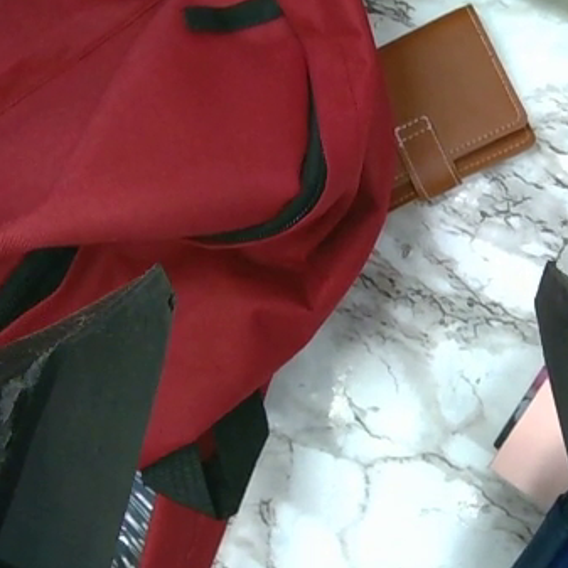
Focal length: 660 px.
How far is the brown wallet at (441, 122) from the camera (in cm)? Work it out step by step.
Actual size ≈ 7.8 cm
Opposite edges: (400, 37), (467, 175)
Size in the image = √((467 − 400)² + (175 − 37)²) = 153 px
Depth = focal length × actual size ÷ size in the image = 660 × 7.8 ÷ 153 = 33.6 cm
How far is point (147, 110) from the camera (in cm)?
24.6
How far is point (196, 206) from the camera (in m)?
0.233
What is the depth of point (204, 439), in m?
0.270
